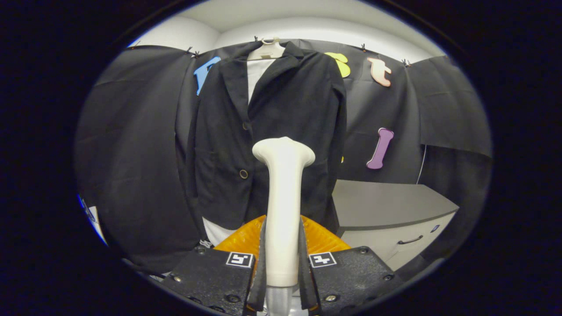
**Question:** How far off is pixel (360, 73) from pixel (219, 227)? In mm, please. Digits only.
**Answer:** 1130

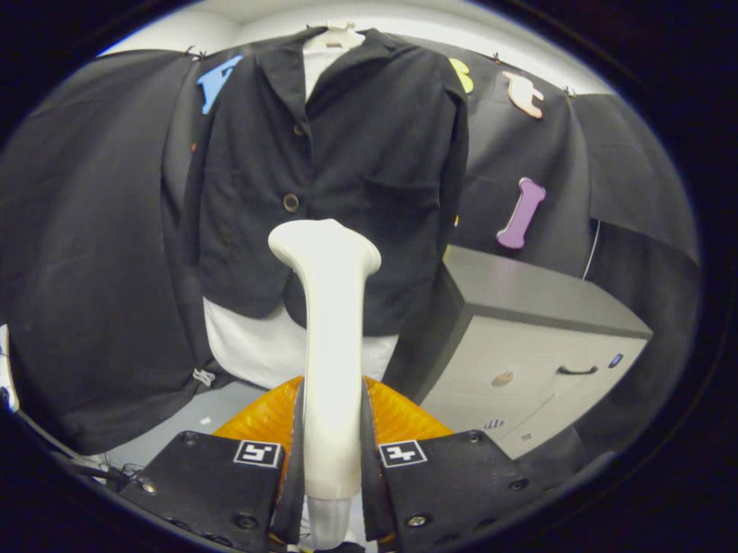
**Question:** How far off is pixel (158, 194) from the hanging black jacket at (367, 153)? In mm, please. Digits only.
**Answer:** 957

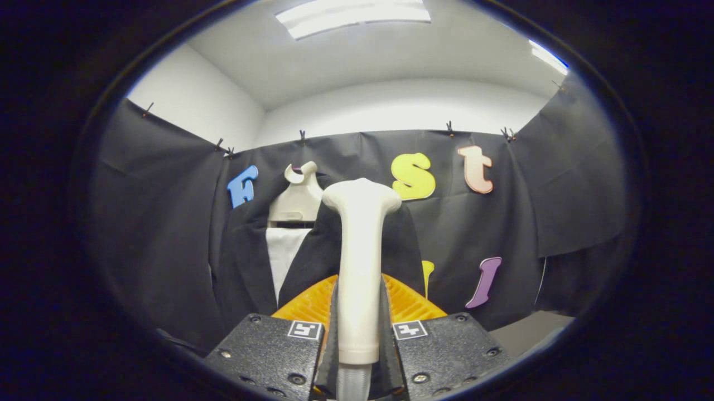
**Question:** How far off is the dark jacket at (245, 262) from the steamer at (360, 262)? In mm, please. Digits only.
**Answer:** 241

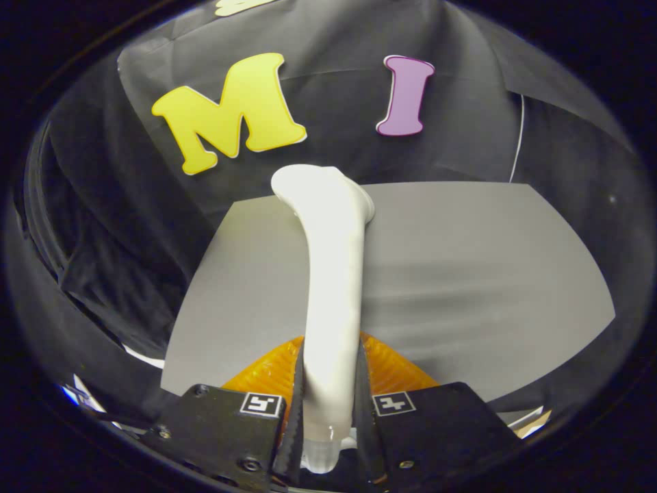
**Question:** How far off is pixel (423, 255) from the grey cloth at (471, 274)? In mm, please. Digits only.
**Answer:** 49

